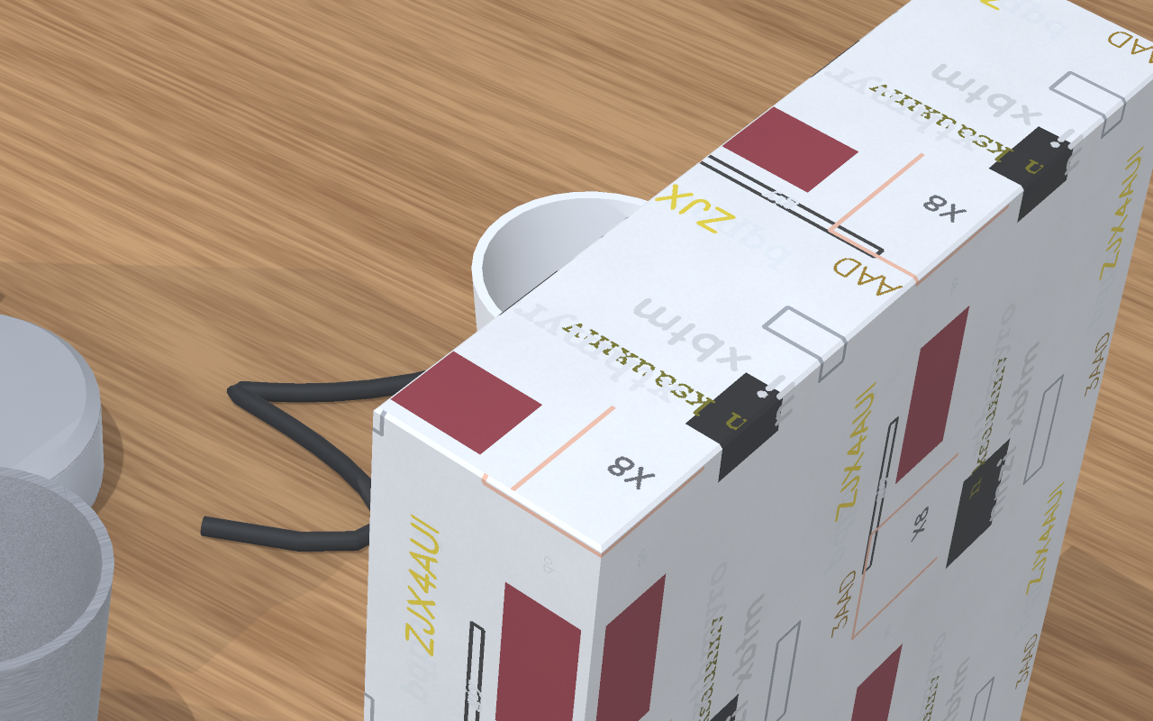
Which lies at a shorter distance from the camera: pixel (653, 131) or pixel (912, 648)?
pixel (912, 648)
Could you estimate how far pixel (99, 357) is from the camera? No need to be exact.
40 inches
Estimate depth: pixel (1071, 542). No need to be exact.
39 inches
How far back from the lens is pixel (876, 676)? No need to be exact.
29 inches
